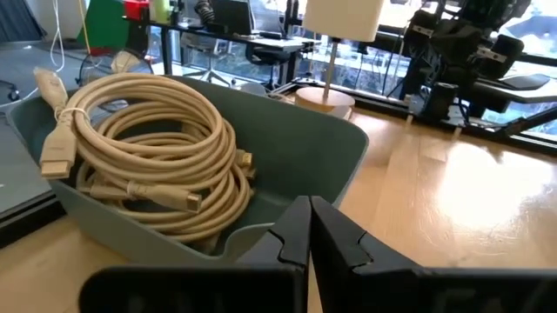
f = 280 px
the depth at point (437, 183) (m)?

0.44 metres

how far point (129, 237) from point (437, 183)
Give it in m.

0.42 metres

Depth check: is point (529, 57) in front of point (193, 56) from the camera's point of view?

Yes

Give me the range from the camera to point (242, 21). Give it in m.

2.20 metres

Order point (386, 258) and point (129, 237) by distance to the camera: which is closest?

Point (386, 258)

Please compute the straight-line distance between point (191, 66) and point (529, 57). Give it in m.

3.82 metres

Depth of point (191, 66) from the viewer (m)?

3.77 metres

